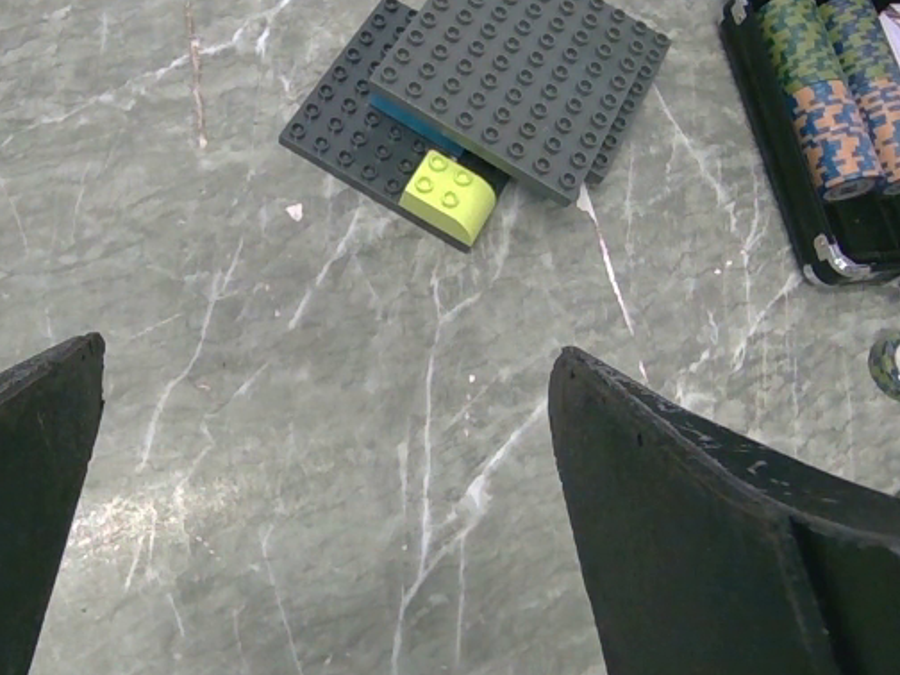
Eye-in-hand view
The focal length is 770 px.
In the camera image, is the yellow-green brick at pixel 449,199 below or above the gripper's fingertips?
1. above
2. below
1
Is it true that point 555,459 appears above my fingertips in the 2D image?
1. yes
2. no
2
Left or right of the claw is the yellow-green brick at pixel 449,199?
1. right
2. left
1
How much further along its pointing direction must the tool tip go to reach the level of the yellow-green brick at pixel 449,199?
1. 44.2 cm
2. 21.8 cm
2
